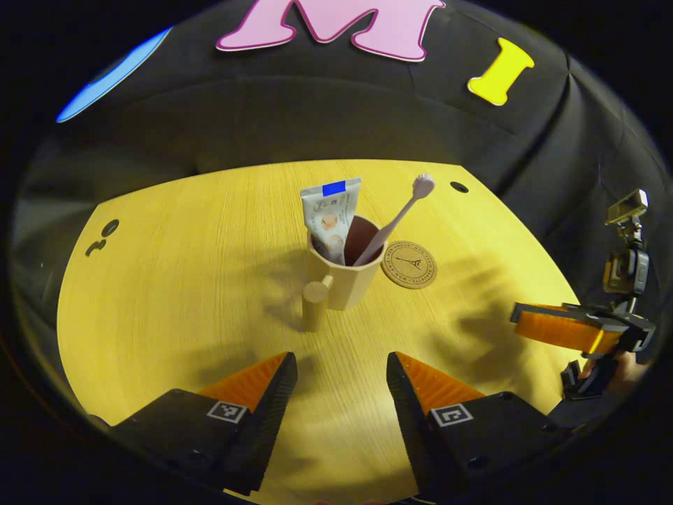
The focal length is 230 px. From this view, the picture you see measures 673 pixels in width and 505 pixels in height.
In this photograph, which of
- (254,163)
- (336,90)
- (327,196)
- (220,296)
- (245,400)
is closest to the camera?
(245,400)

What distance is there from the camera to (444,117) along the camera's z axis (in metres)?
0.40

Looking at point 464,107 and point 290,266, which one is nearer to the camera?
point 290,266

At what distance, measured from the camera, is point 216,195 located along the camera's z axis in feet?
1.21

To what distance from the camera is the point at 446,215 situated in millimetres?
423

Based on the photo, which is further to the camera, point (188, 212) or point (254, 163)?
point (254, 163)

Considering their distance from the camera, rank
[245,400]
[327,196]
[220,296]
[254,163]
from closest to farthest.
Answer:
[245,400]
[327,196]
[220,296]
[254,163]

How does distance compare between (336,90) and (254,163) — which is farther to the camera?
(254,163)

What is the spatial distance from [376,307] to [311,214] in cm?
17.4

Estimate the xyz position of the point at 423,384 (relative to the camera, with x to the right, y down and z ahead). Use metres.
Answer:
(0.045, 0.079, 0.092)

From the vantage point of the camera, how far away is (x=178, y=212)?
0.33 m

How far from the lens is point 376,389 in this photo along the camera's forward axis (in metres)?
0.20

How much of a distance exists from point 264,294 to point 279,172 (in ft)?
1.00

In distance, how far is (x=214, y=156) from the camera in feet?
1.24

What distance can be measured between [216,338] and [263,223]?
20.6 centimetres

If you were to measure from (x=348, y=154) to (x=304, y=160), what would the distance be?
0.342 ft

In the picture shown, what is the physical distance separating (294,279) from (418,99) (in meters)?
0.47

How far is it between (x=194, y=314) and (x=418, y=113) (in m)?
0.59

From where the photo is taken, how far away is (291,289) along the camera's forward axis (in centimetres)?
27.3

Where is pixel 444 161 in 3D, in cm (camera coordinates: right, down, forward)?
(32.5, -31.6, 57.4)

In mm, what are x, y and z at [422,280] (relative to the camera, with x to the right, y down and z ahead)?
(124, 45, 306)

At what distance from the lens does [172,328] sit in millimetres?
208

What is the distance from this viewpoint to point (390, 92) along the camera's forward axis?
32.5 centimetres
